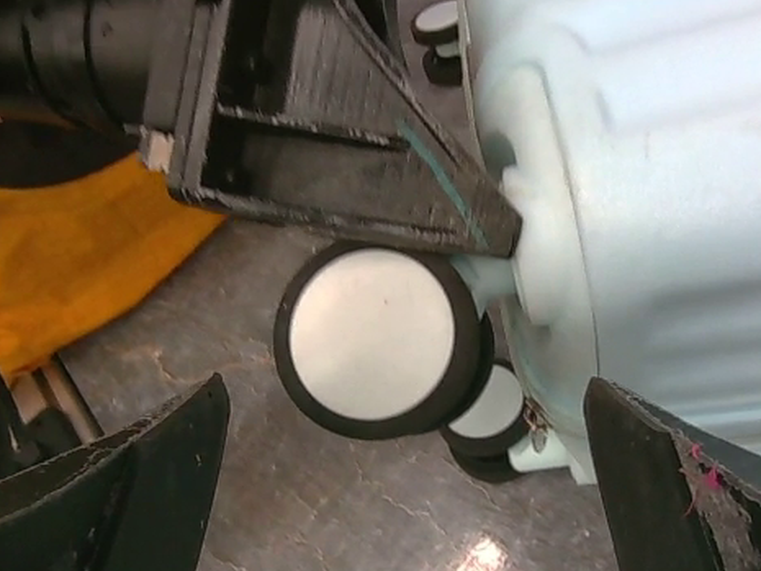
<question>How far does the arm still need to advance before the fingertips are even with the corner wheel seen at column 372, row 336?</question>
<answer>0.023 m.</answer>
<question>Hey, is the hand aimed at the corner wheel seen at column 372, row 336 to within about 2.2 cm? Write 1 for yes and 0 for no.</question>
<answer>1</answer>
